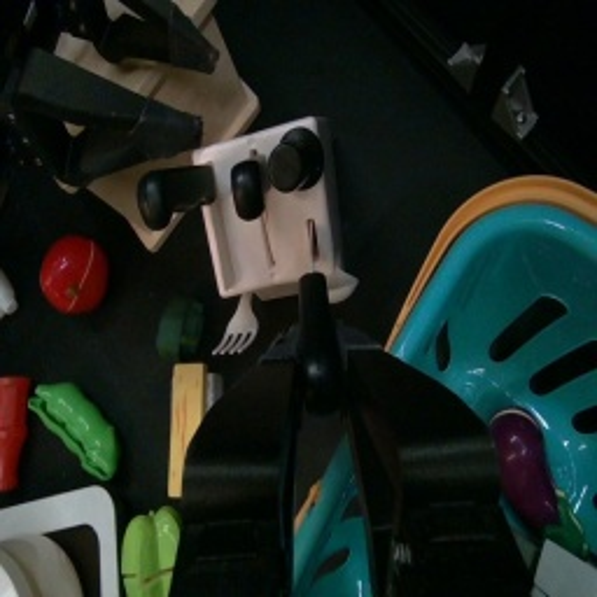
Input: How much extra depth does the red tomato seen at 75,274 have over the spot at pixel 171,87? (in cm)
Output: 4.3 cm
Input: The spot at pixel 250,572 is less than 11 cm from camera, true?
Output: yes
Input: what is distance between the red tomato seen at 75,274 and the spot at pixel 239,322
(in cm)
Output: 14.2 cm
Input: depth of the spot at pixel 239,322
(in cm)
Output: 30.1 cm
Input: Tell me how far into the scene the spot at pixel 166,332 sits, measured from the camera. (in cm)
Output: 28.3 cm
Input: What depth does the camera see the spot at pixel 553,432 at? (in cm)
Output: 25.1 cm
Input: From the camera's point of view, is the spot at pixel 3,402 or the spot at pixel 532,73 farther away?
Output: the spot at pixel 3,402
